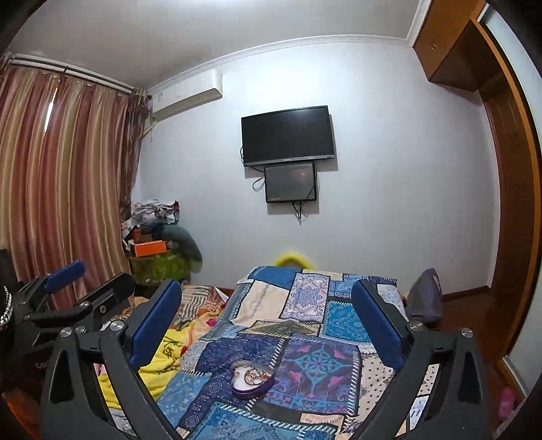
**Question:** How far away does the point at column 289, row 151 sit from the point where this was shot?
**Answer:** 1546 millimetres.

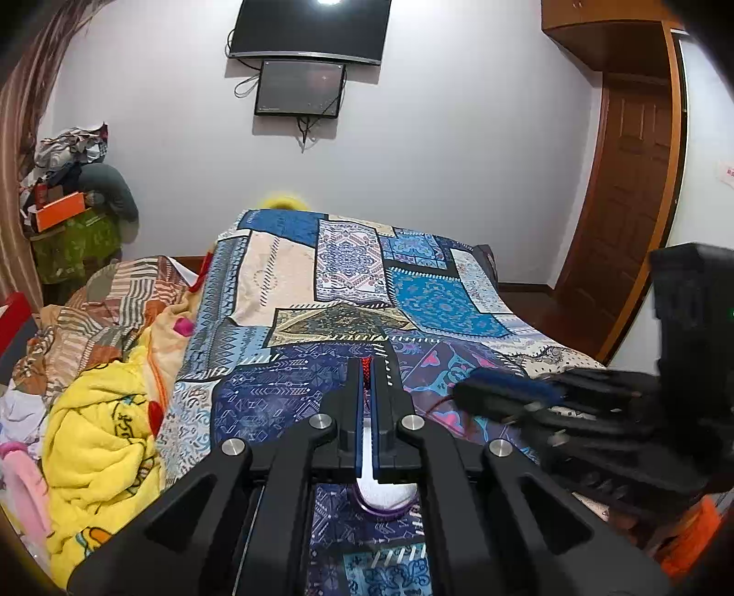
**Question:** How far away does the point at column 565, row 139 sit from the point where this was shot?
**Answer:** 1414 millimetres.

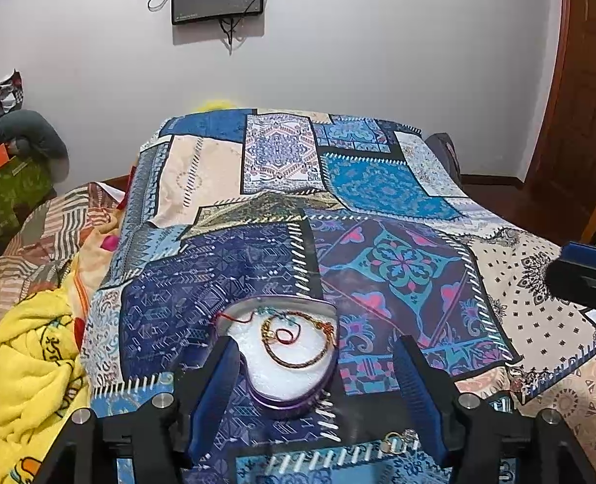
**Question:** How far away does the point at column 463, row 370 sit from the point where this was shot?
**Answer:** 228 millimetres.

